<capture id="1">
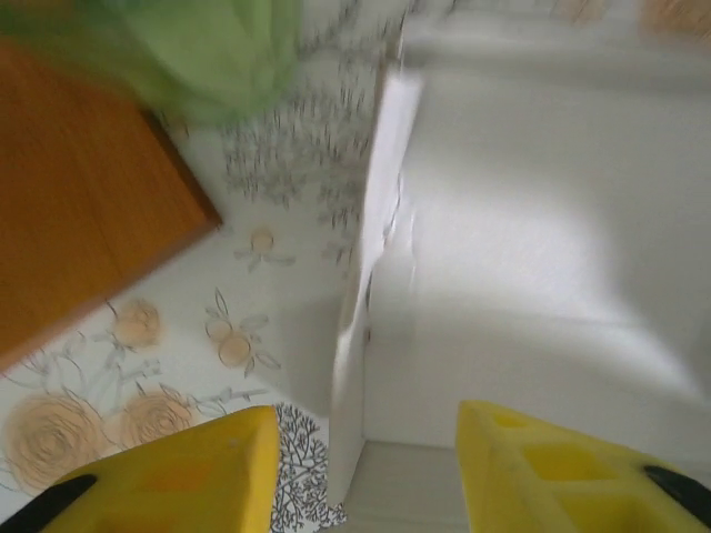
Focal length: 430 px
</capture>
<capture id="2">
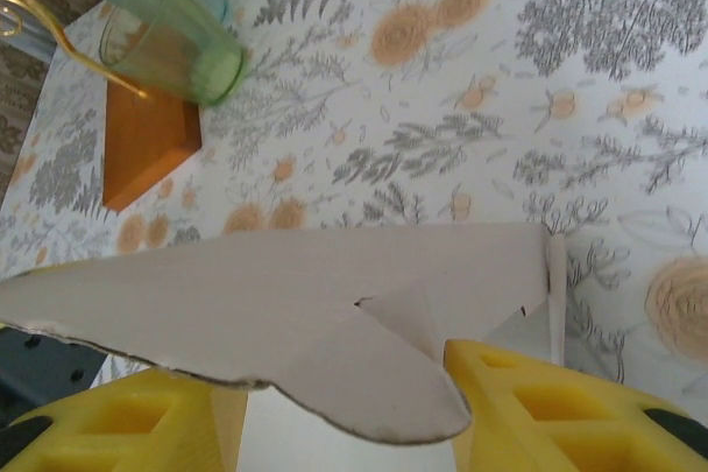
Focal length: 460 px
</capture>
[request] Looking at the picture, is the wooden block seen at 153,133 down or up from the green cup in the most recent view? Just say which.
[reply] Down
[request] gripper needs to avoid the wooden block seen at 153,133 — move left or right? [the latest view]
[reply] Right
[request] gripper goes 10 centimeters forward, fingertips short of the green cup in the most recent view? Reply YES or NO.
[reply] YES
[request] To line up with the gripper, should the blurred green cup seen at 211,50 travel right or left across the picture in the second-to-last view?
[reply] Right
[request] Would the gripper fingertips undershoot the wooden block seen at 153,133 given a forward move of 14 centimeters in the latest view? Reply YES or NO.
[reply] YES
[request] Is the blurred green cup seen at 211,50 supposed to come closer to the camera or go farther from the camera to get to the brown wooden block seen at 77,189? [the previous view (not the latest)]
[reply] Farther
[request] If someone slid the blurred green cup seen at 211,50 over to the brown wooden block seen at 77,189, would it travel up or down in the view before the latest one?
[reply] Down
